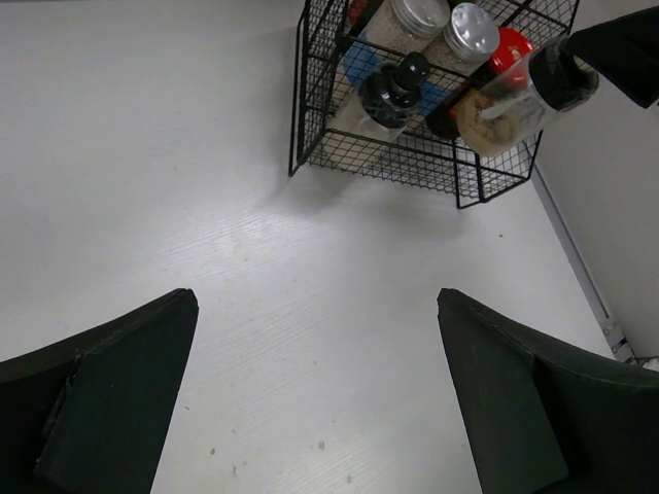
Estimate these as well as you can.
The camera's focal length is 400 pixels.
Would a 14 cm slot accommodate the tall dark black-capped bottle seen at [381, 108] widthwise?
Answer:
Yes.
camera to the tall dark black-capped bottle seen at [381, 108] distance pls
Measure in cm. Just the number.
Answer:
36.0
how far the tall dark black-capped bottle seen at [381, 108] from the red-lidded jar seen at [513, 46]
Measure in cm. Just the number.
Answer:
17.4
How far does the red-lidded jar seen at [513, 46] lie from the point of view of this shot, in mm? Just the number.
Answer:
412
